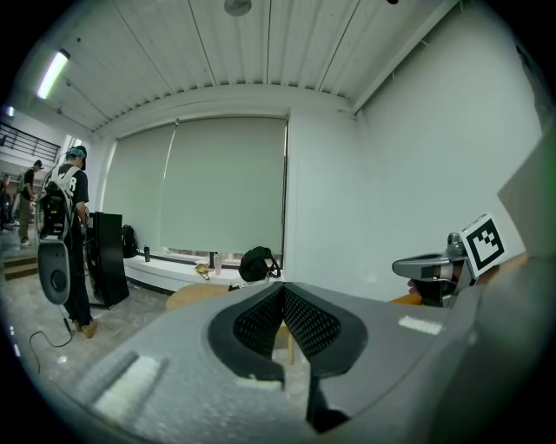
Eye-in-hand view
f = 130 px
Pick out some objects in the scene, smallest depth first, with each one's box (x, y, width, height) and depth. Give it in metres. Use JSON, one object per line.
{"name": "round wooden table", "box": [166, 284, 129, 80], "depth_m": 0.872}
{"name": "black backpack", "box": [239, 246, 42, 36], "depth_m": 1.313}
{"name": "white roller blind", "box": [161, 117, 125, 136], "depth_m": 1.537}

